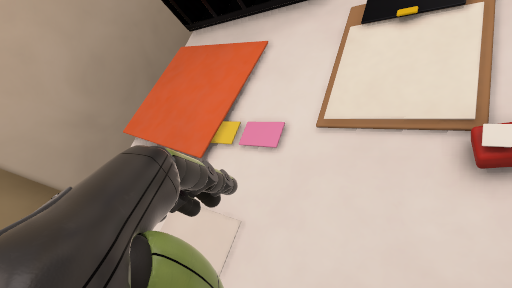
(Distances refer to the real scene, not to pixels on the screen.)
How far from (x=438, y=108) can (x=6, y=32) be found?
159.3cm

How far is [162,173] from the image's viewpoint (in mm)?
121

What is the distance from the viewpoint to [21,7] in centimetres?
127.1

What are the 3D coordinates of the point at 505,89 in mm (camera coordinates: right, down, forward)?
(360, -79, 426)

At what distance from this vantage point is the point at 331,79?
0.597 meters

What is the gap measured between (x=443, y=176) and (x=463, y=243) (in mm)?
91

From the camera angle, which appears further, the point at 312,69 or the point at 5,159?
the point at 5,159

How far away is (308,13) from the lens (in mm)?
758

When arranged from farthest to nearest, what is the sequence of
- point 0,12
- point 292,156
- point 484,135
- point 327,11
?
point 0,12 > point 327,11 > point 292,156 > point 484,135

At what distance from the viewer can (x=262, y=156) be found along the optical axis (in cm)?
60.4

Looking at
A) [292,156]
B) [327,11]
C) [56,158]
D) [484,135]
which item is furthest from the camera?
[56,158]

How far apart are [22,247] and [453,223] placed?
0.446 metres

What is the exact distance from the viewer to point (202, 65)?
888 mm

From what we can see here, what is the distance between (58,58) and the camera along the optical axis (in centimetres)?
139.1

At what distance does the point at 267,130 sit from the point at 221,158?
0.126 metres

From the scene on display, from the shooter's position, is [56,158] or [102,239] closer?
[102,239]

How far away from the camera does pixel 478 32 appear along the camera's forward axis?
1.567 ft

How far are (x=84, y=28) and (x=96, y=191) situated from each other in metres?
1.704

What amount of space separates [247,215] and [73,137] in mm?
1281

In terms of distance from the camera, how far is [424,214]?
402mm

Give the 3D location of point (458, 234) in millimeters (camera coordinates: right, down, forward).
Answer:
(255, 114, 372)

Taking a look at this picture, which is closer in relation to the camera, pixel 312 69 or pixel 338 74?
pixel 338 74

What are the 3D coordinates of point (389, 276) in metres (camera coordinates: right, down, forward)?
(0.176, 0.174, 0.388)
